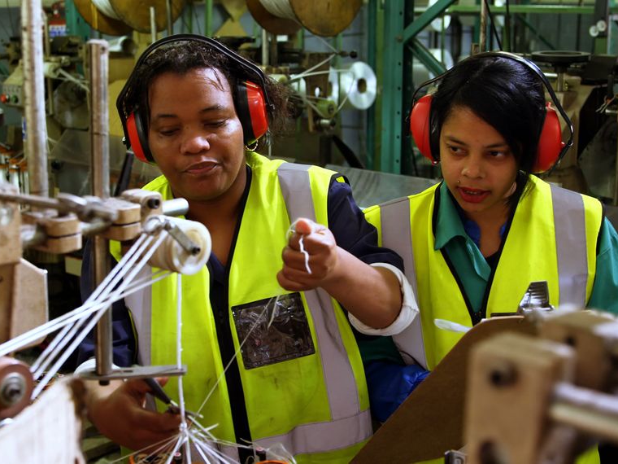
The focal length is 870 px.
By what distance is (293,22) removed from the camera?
4.40 m

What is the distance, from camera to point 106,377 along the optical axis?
1.16 meters

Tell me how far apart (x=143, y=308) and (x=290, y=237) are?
0.41 m

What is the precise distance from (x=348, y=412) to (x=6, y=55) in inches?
165

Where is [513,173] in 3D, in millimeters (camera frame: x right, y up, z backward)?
(435, 124, -1867)

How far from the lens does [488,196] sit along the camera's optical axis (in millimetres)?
1876

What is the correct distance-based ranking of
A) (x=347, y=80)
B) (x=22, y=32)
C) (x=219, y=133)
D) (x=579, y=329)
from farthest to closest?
1. (x=347, y=80)
2. (x=219, y=133)
3. (x=22, y=32)
4. (x=579, y=329)

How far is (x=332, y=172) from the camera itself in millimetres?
1936

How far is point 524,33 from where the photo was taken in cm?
738

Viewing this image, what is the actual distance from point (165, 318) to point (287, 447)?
1.22 ft

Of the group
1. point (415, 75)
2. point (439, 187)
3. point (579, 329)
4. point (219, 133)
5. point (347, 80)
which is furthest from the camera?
point (415, 75)

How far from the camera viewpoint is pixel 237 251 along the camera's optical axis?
5.97ft

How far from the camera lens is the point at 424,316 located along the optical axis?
192 cm

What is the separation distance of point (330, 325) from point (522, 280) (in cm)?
42

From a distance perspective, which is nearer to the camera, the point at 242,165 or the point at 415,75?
the point at 242,165

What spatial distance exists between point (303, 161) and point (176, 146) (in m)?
3.14

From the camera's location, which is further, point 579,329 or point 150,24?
point 150,24

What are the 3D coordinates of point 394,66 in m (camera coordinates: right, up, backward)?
(0.41, 0.80, -4.20)

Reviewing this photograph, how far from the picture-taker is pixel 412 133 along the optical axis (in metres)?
2.04

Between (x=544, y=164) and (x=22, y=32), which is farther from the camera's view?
(x=544, y=164)

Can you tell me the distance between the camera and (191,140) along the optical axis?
169 cm

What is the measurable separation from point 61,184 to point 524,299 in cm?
335

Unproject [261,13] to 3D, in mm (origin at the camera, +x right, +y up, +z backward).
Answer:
(-235, 1079, -4283)
